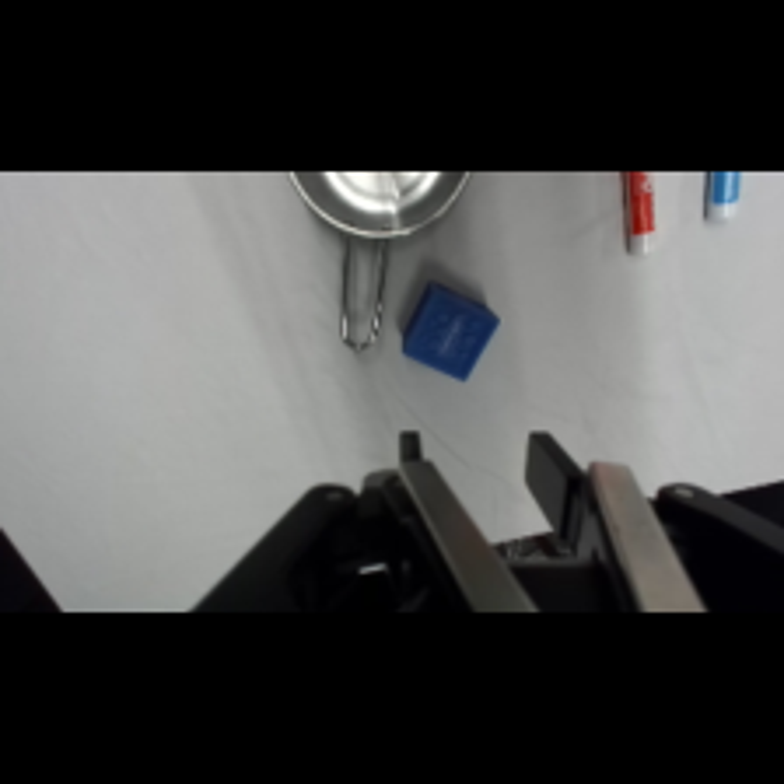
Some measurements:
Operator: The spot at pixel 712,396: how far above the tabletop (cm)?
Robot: 0.0
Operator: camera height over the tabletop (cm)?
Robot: 36.9
